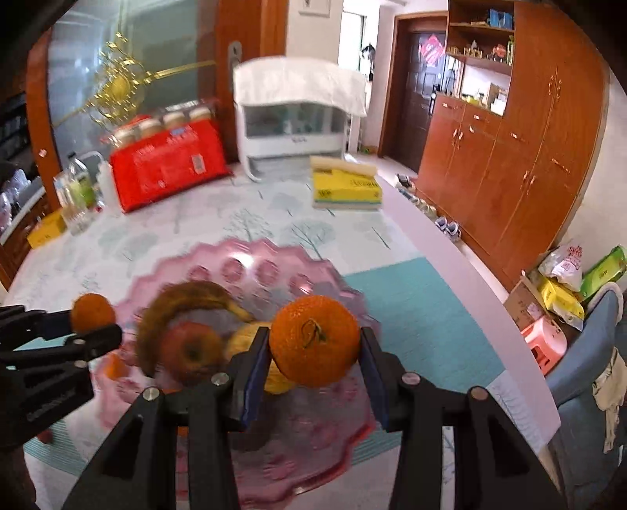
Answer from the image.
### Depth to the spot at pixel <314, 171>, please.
About 46.0 cm.

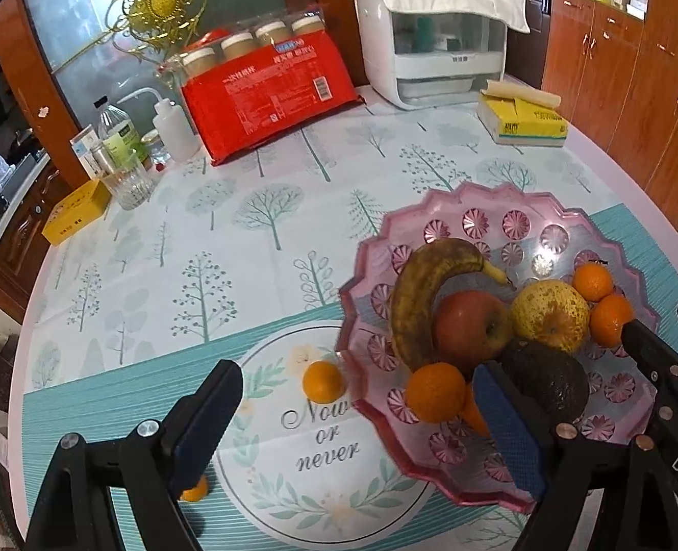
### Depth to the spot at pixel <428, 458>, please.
About 15.7 cm.

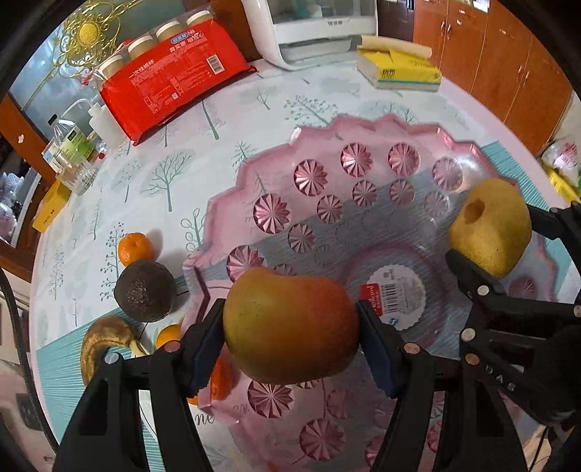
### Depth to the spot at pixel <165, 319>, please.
About 18.5 cm.

